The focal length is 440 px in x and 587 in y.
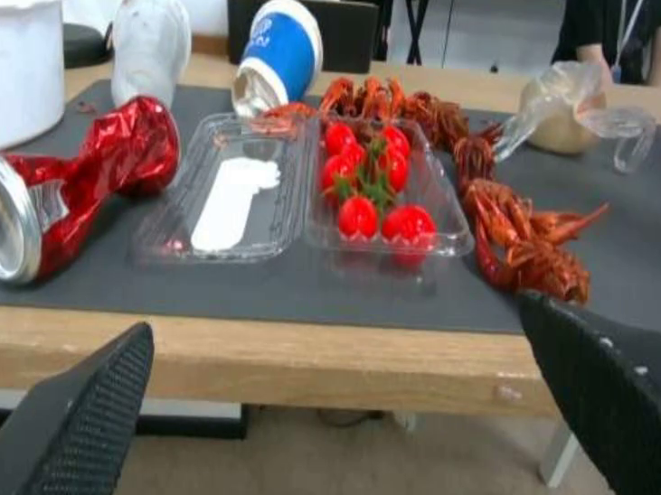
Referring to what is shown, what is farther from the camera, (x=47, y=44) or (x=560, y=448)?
(x=560, y=448)

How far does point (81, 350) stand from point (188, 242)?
87 mm

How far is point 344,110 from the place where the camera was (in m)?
0.476

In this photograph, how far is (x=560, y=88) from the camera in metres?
0.482

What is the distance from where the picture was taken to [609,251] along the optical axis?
337 millimetres

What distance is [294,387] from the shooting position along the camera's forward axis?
9.12 inches

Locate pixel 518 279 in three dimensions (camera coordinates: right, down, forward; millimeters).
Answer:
(112, 15, 271)

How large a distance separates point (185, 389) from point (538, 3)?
3016 mm

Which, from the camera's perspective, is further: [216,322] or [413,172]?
[413,172]

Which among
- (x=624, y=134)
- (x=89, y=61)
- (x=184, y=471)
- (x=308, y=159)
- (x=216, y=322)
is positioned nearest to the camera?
(x=216, y=322)

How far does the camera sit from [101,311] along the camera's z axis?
23.9 centimetres

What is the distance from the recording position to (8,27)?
1.096 ft

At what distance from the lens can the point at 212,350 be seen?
227 mm

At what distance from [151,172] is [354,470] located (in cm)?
95.0

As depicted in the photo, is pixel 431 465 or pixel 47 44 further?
pixel 431 465

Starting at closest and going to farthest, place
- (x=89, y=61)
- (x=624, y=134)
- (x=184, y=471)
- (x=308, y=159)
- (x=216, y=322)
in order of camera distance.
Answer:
(x=216, y=322) < (x=308, y=159) < (x=624, y=134) < (x=89, y=61) < (x=184, y=471)

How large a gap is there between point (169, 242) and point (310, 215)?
94 millimetres

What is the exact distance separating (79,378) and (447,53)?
9.690 feet

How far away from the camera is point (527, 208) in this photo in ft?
1.075

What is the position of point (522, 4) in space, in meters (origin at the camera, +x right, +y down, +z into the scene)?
(1.112, -1.061, 2.716)

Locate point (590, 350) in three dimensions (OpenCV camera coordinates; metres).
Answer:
(0.053, 0.016, 0.093)

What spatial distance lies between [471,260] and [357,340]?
0.336 feet

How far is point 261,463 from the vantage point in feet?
3.586
